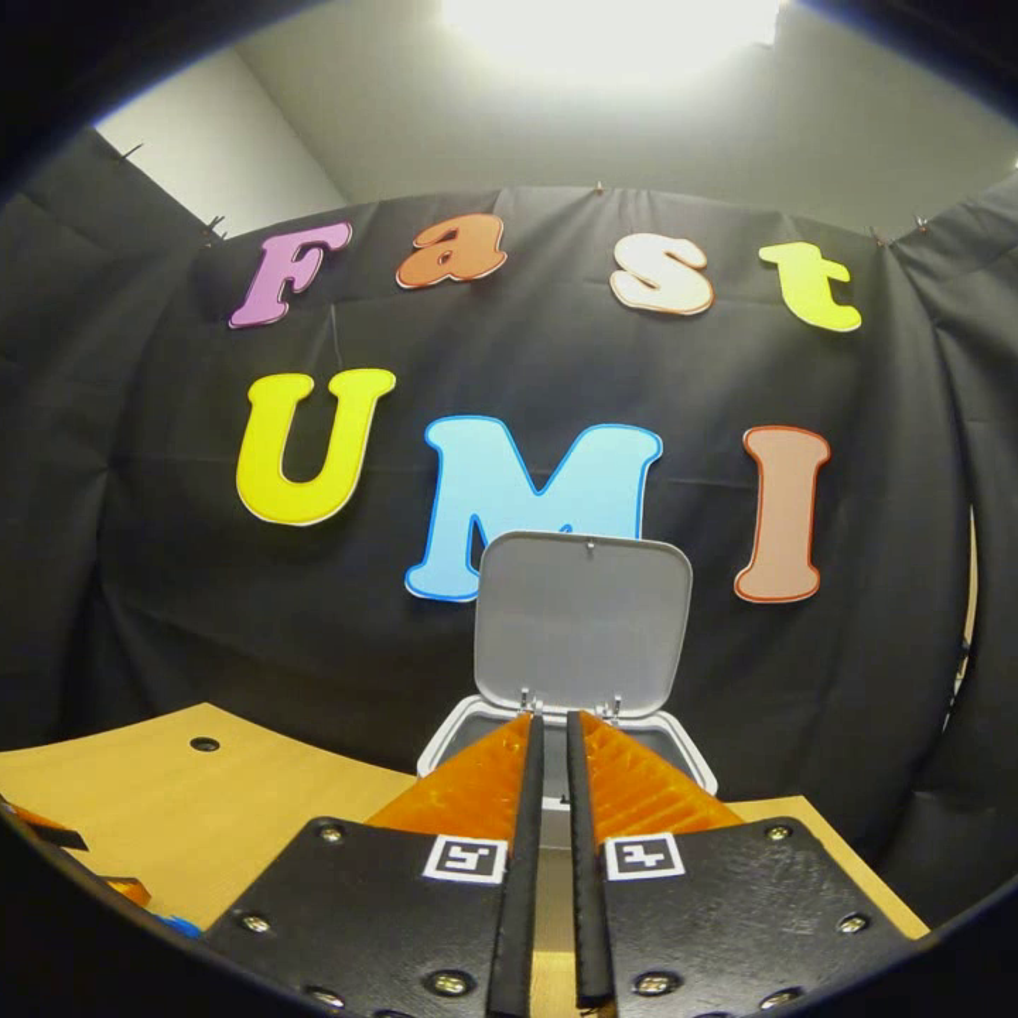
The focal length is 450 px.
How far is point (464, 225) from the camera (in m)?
0.713
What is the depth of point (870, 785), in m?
0.544
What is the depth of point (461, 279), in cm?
69.5
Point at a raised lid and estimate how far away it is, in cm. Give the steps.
Location: (584, 622)
Edges: (476, 614), (685, 635)
Apparent span = sqrt((685 - 476)**2 + (635 - 614)**2) = 210 px
Physical span ~ 19.5 cm
Distance from the camera = focal length * physical span / apparent span = 450 * 19.5 / 210 = 41.8 cm
